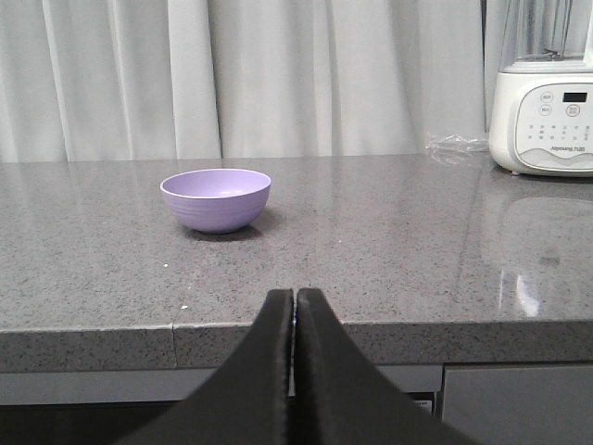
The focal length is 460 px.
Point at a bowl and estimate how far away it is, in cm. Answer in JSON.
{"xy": [215, 199], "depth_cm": 50.1}
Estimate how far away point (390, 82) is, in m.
0.932
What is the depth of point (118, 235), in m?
0.562
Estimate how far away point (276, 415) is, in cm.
6.5
